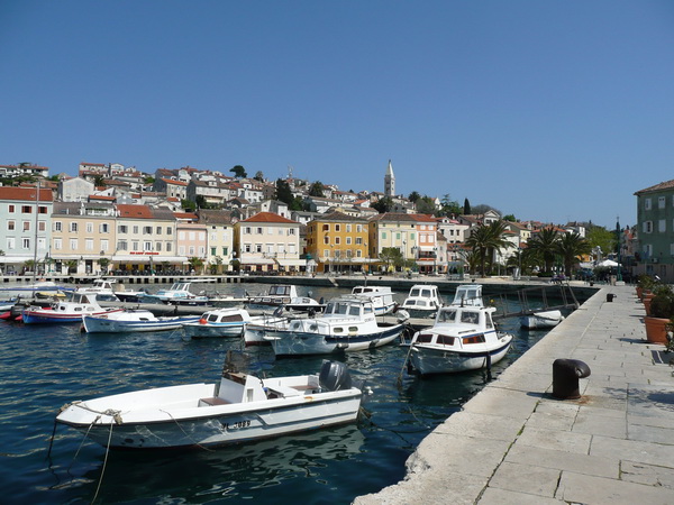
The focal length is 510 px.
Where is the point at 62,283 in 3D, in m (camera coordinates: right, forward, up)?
(-36.01, 67.12, -4.05)

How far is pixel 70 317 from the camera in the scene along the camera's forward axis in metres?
31.7

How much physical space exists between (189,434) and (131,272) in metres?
75.1

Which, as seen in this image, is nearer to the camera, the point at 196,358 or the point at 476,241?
the point at 196,358

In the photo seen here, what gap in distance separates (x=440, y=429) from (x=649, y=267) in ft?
219

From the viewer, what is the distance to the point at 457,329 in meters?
18.2

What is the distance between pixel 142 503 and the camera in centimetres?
851

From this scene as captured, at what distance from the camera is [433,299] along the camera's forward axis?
35188 millimetres

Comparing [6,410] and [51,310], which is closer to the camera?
[6,410]

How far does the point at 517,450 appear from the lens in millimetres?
7375

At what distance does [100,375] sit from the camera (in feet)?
61.2

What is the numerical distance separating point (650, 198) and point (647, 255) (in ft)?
23.3

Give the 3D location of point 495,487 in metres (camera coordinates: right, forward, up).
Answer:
(1.91, 6.16, -2.83)

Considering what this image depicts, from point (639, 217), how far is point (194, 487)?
69857 millimetres

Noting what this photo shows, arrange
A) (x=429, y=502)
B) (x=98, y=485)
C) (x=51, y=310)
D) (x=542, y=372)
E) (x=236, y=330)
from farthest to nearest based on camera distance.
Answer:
(x=51, y=310)
(x=236, y=330)
(x=542, y=372)
(x=98, y=485)
(x=429, y=502)

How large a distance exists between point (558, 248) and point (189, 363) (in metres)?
57.2

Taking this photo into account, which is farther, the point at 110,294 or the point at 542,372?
the point at 110,294

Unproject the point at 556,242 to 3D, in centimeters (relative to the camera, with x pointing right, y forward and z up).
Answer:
(2847, 6638, 124)

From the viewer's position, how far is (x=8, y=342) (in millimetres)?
25328

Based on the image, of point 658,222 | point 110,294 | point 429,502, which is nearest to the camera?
point 429,502

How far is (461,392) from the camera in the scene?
15.9 metres

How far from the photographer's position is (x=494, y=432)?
820cm

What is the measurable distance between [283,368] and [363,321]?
4.80 m
